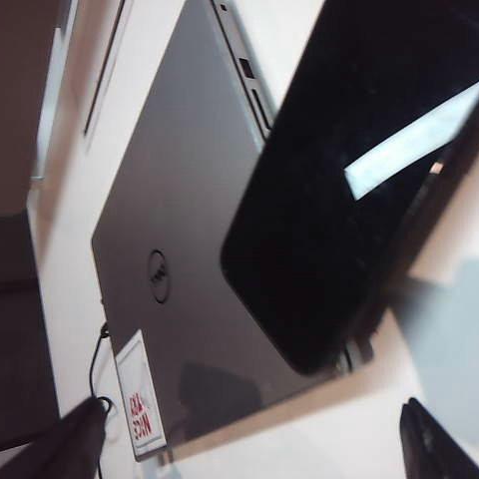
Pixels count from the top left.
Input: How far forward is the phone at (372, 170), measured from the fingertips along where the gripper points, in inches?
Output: That'd be 3.5 in.
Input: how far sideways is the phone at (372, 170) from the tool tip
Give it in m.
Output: Estimate: 0.034 m right.
